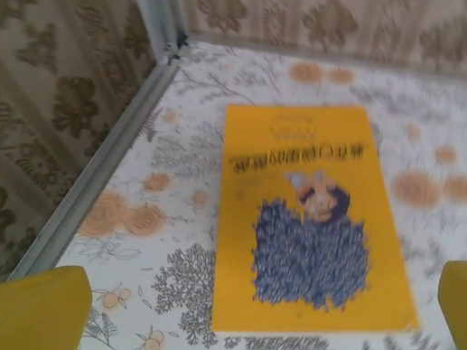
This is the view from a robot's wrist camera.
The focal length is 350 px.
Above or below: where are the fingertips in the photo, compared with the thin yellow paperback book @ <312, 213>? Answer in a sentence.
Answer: In the photo, the fingertips are below the thin yellow paperback book @ <312, 213>.
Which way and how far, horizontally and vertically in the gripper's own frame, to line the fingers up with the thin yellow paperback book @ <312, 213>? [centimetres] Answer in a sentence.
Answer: Aligning the claw with the thin yellow paperback book @ <312, 213> in the tool frame takes 4.4 centimetres right and 10.2 centimetres down.
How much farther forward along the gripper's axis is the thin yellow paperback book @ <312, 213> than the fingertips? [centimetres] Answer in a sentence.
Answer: Only counting the approach direction, the thin yellow paperback book @ <312, 213> is forward of the fingertip plane by 17.0 centimetres.
